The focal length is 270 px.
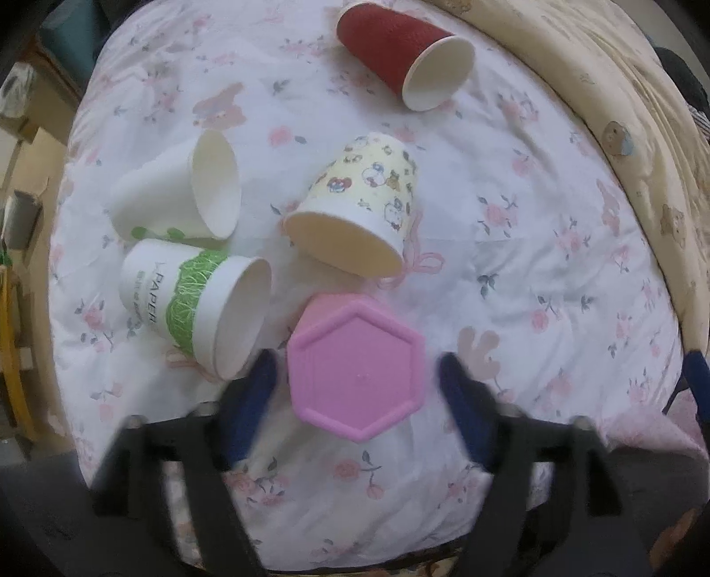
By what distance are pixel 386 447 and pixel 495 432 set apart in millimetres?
130

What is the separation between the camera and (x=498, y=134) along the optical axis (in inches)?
8.46

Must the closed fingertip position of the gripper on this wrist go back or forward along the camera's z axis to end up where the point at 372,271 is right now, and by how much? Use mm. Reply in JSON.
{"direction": "forward", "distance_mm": 35}

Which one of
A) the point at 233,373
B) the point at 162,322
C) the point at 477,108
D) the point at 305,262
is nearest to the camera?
the point at 162,322

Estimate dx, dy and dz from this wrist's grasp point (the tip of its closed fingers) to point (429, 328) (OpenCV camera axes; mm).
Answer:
(51, -4, 54)

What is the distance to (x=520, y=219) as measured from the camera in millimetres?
204

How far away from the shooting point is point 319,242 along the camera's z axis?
0.506ft

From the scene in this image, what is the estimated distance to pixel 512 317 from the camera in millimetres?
195

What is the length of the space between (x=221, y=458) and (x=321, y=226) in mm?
110

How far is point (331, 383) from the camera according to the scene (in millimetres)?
88

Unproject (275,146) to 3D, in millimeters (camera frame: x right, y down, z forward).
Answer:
(-64, -108, 188)

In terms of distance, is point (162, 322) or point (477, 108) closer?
point (162, 322)

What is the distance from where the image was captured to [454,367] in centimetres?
9.7

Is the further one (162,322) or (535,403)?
(535,403)

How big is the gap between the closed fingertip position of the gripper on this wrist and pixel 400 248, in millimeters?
58

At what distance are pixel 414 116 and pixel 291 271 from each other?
0.567 ft

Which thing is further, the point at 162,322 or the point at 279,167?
the point at 279,167

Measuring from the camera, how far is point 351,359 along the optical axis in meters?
0.090

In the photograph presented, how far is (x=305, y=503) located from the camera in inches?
6.02

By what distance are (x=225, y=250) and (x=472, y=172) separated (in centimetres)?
20.6

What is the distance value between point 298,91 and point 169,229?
0.544ft

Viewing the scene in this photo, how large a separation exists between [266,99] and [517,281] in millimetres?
269

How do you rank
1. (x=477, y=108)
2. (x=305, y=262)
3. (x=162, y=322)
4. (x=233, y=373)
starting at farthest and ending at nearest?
(x=477, y=108) > (x=305, y=262) > (x=233, y=373) > (x=162, y=322)

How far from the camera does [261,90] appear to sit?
0.633ft

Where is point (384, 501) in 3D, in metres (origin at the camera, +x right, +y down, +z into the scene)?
(0.020, 0.161, 0.155)

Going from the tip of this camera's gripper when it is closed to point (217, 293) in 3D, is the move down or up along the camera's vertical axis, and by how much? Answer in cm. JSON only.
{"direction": "up", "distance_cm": 3.1}

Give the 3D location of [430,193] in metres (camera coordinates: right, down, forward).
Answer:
(0.056, -0.070, 0.195)
